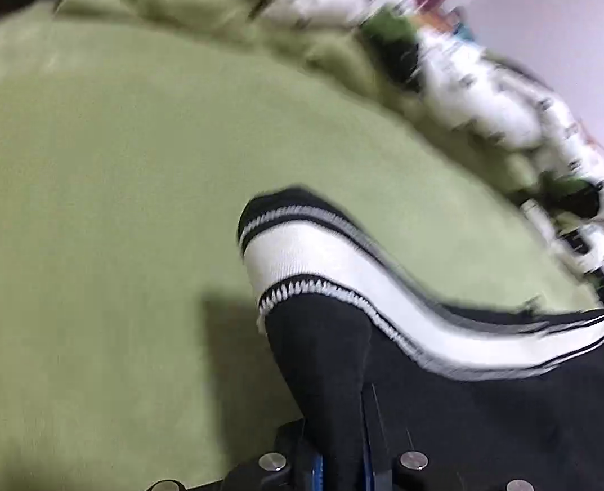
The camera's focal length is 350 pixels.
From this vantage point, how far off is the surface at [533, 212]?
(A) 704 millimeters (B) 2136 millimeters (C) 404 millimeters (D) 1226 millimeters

A

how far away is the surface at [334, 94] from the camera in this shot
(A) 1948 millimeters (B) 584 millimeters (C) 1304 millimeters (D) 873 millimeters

B

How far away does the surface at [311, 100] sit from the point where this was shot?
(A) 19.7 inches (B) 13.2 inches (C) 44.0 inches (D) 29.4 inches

A

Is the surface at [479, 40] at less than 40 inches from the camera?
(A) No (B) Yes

A

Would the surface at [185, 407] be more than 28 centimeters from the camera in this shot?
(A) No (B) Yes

A

